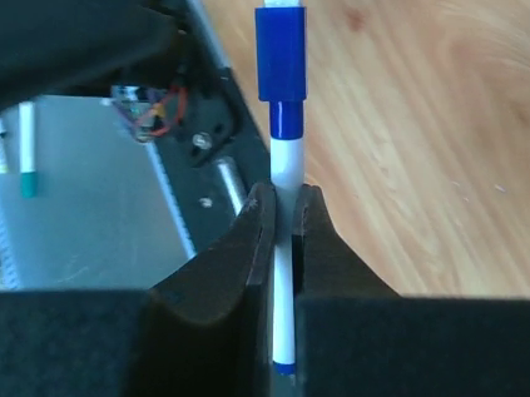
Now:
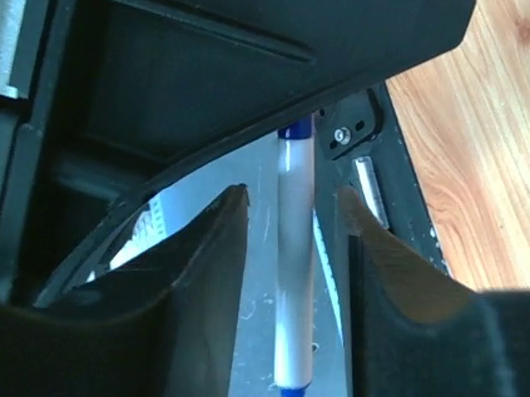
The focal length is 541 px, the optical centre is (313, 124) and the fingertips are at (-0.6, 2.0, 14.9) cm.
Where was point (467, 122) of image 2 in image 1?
[316, 107]
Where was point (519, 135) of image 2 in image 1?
[361, 111]
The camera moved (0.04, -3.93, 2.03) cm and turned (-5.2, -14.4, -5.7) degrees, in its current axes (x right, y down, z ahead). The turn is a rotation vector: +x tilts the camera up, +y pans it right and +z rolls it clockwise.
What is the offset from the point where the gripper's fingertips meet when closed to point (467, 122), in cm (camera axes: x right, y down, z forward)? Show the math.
Match in image 1: (316, 107)
Lens distortion: small
Corrected for the turn = (316, 107) rotated by (5.2, 14.4, 5.7) degrees = (460, 63)
Shift in y = 63 − 122 = -59 px
Pixels from centre = 63 − 124 = -61 px
Depth = (focal length × move down − pixels from centre × move ahead) / shift = (541 × (-3.93) − (-61) × 2.03) / (-59) = (-2126.13 − (-123.83)) / (-59) = -2002.3 / (-59) = 33.9 cm
Right of the camera = (x − centre x) × depth / focal length = (467 − 313) × 33.9 / 541 = 9.6 cm
Down from the camera = (y − centre y) × depth / focal length = (122 − 124) × 33.9 / 541 = -0.1 cm
From the fingertips = (right, down, depth) − fingertips = (9.6, -0.1, 33.9) − (-0.6, 2.0, 14.9) = (10.2, -2.1, 19.0) cm
Between the fingers? no
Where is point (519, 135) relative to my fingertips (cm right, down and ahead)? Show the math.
Match in image 1: (361, 111)
Lens distortion: small
Corrected for the turn = (361, 111) rotated by (5.2, 14.4, 5.7) degrees = (509, 72)
Shift in y = 72 − 135 = -63 px
Pixels from centre = 72 − 124 = -52 px
Depth = (focal length × move down − pixels from centre × move ahead) / shift = (541 × (-3.93) − (-52) × 2.03) / (-63) = (-2126.13 − (-105.56)) / (-63) = -2020.57 / (-63) = 32.1 cm
Right of the camera = (x − centre x) × depth / focal length = (519 − 313) × 32.1 / 541 = 12.2 cm
Down from the camera = (y − centre y) × depth / focal length = (135 − 124) × 32.1 / 541 = 0.7 cm
From the fingertips = (right, down, depth) − fingertips = (12.2, 0.7, 32.1) − (-0.6, 2.0, 14.9) = (12.8, -1.3, 17.2) cm
Between the fingers? no
